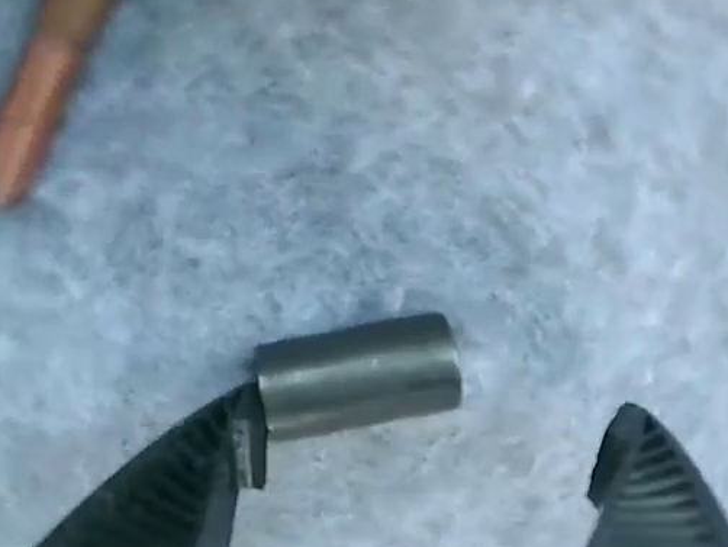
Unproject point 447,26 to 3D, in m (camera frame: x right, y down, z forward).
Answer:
(0.014, -0.040, 0.109)

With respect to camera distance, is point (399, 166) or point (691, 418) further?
point (691, 418)

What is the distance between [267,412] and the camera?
0.357ft

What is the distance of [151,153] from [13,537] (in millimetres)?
79

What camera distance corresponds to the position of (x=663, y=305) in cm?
12.6

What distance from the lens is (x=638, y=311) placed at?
0.414 feet

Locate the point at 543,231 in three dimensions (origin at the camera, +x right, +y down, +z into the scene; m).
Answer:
(0.032, -0.008, 0.120)

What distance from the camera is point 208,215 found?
11.2 centimetres

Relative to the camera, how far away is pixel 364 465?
0.422 ft

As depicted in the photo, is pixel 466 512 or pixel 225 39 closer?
pixel 225 39

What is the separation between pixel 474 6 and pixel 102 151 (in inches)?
2.57

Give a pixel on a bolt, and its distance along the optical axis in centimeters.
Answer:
[44,84], 9.8 centimeters

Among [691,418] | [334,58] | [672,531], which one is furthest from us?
[691,418]

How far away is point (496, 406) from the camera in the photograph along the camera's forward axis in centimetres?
12.8

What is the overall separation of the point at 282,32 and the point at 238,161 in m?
0.022

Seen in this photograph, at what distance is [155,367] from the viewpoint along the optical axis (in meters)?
0.118

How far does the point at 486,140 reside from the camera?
0.375 ft

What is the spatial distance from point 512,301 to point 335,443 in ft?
0.141
